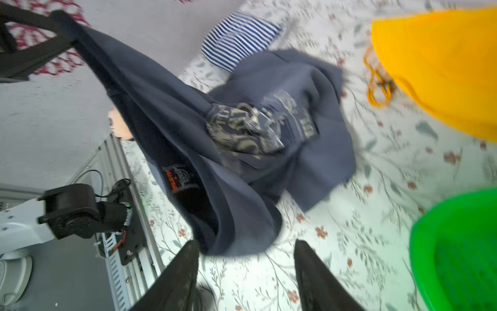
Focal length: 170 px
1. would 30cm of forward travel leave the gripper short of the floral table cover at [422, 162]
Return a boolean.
false
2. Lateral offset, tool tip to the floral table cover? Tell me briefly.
From here, 25.1cm to the right.
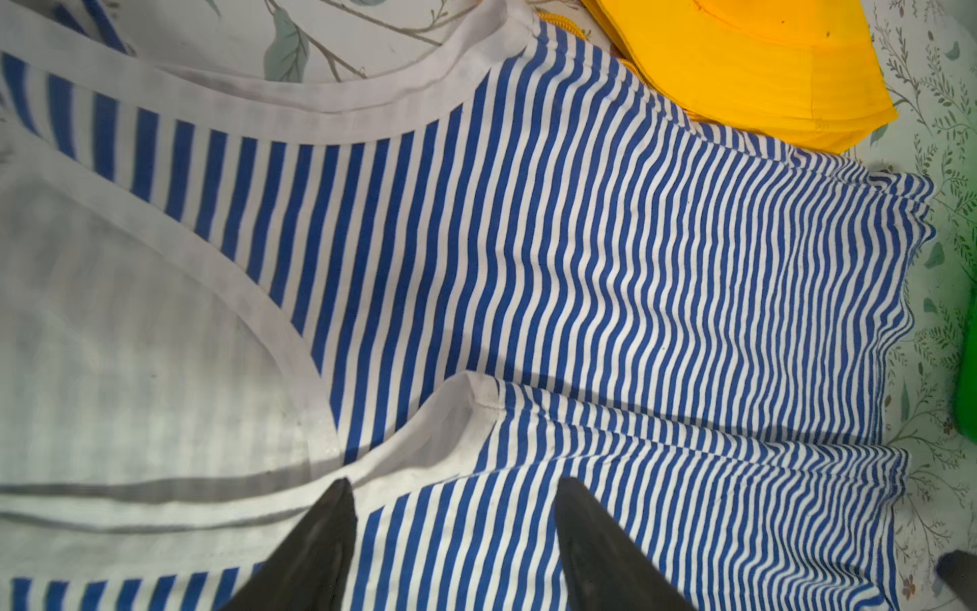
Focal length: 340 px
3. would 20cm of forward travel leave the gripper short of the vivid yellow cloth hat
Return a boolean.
false
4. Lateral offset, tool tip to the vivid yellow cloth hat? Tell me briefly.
From here, 18.0cm to the right.
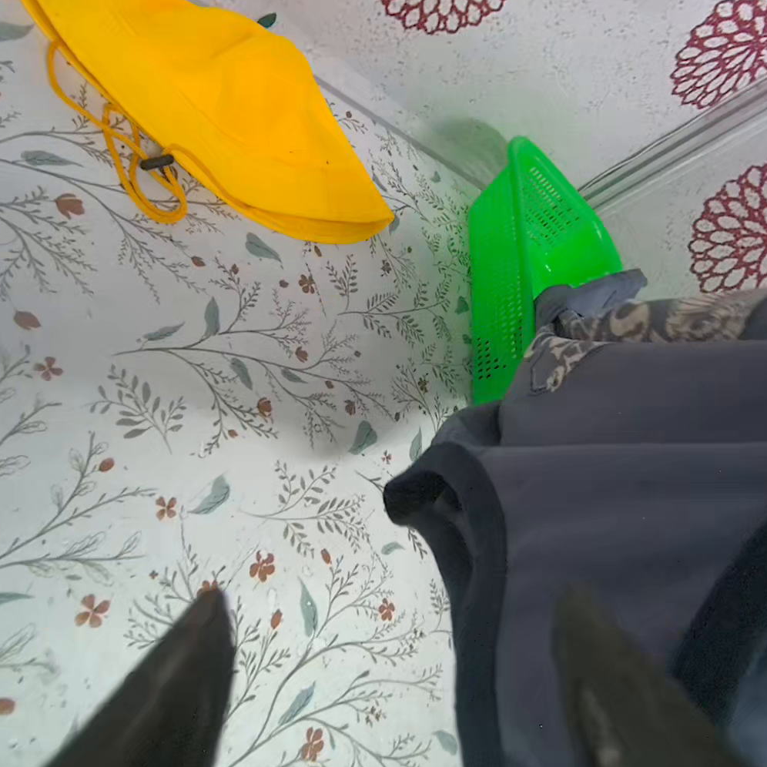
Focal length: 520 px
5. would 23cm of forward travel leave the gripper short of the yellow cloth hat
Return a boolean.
true
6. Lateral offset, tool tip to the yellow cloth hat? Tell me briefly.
From here, 13.9cm to the left.
